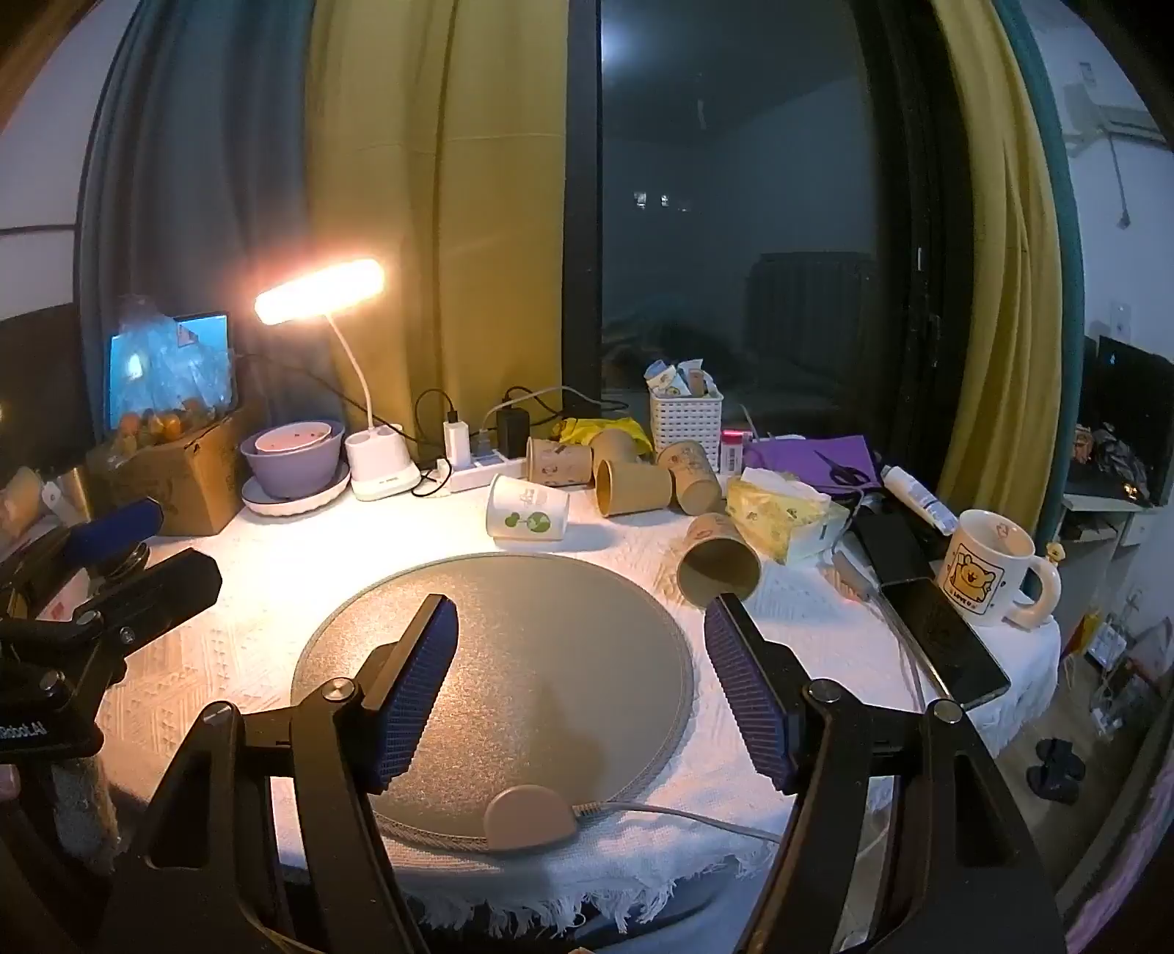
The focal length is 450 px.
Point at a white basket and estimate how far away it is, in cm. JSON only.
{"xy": [679, 419], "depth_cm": 63.4}
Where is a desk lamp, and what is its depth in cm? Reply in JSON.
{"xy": [381, 465], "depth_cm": 62.6}
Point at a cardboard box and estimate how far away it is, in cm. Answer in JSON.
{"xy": [197, 475], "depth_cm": 42.4}
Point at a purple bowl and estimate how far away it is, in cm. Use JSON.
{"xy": [291, 475], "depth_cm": 52.6}
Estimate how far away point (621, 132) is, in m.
0.60
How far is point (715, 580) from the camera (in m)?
0.42
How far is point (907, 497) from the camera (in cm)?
45.0
